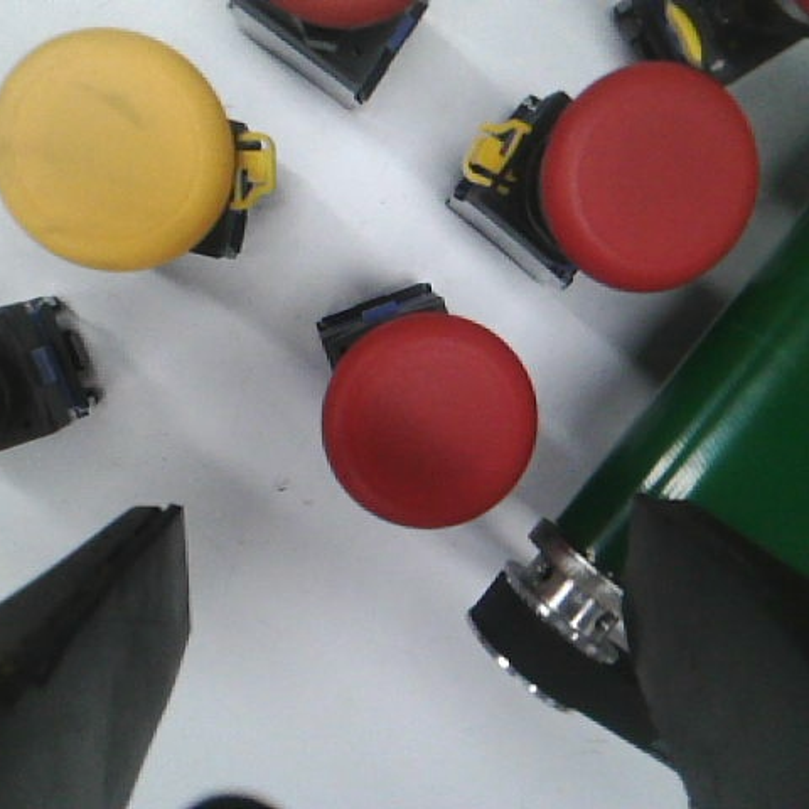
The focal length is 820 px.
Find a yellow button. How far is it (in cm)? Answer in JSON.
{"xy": [108, 147], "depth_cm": 13.1}
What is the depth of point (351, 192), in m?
0.210
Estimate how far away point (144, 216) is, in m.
0.133
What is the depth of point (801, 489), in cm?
15.8
